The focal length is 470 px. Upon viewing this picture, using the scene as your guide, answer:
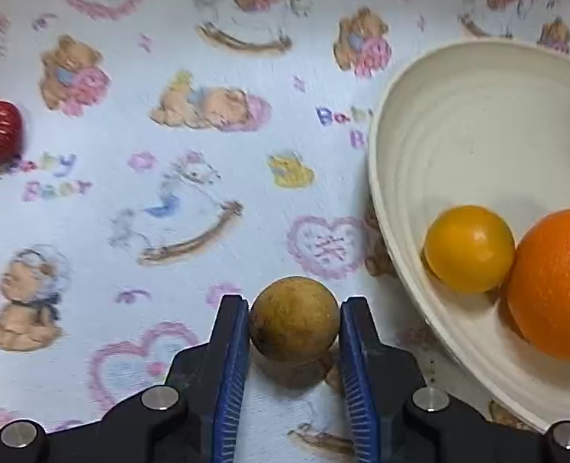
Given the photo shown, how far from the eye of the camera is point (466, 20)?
0.704 feet

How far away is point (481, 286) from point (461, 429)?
0.247 ft

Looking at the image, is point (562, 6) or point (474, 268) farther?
point (562, 6)

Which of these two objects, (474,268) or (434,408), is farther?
(474,268)

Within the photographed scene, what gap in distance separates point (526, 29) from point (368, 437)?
0.809 ft

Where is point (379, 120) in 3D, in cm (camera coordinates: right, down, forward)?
(3.3, -3.9, 15.8)

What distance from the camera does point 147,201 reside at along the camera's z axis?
0.166m

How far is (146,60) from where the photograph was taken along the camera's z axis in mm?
183

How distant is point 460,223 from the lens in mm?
140

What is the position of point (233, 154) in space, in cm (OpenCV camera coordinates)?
(-2.0, -3.0, 18.1)

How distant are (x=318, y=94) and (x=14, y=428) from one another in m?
0.177

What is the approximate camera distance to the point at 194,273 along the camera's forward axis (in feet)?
0.501

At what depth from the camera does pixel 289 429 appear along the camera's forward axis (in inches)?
5.06

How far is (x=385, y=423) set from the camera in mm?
78

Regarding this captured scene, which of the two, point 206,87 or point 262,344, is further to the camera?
point 206,87

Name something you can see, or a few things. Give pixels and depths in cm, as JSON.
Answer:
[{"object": "small brown fruit", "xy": [292, 318], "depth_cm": 11.7}, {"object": "plate", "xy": [450, 107], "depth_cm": 19.4}]

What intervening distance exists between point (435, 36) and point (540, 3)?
0.247 ft

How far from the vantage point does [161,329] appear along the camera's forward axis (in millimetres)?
141
